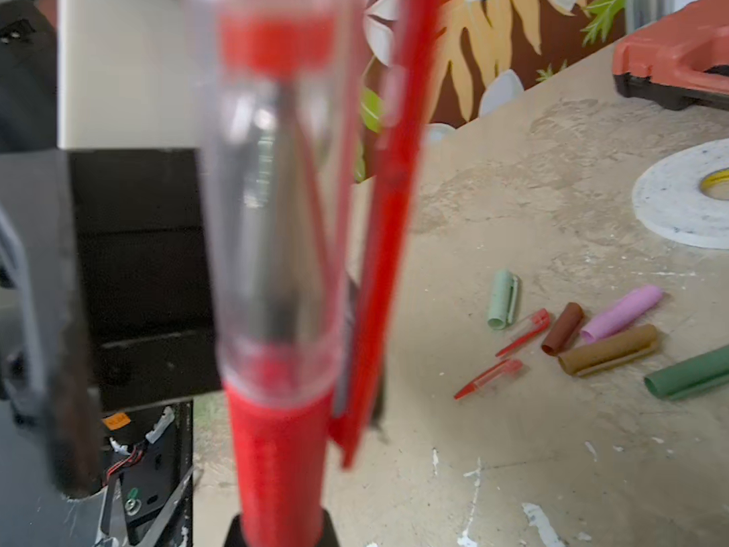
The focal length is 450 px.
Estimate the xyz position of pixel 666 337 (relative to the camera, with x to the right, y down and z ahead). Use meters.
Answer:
(0.185, 0.038, 0.337)

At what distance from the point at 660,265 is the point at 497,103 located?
16.21 inches

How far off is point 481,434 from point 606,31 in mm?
639

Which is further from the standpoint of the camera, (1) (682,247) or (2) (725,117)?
(2) (725,117)

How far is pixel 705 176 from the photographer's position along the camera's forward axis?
42.2 cm

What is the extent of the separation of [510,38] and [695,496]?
58.6cm

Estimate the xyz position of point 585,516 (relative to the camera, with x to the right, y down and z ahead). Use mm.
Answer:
(112, 121, 269)

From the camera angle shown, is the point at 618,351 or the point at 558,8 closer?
the point at 618,351

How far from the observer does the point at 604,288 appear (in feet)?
1.250

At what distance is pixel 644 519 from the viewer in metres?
0.262

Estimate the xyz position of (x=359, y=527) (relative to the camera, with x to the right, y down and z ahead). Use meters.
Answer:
(-0.006, 0.153, 0.295)

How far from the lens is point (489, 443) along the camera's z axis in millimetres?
314

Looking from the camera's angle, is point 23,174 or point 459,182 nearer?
point 23,174

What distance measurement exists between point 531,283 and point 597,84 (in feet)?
1.085

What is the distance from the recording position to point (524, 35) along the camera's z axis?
0.691 m

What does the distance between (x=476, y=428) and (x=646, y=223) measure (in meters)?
0.213

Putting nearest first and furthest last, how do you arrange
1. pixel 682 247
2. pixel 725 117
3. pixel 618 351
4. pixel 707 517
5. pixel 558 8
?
pixel 707 517
pixel 618 351
pixel 682 247
pixel 725 117
pixel 558 8

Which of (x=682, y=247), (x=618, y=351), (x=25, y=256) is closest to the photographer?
(x=25, y=256)

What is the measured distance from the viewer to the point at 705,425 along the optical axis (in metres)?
0.290

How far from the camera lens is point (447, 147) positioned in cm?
63.4

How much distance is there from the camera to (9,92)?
14.8cm

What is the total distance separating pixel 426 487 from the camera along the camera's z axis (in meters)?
0.303
